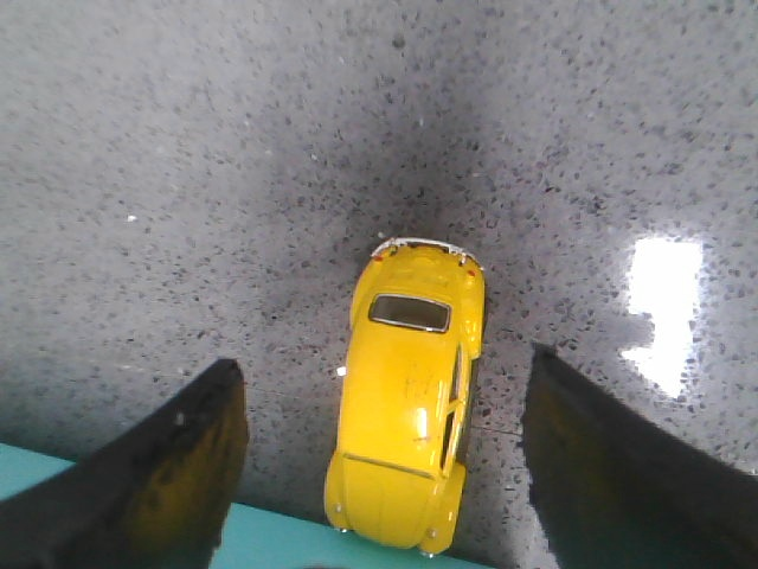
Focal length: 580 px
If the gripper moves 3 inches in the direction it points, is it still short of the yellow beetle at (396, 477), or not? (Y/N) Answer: N
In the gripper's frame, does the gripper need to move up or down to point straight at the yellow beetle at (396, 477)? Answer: down
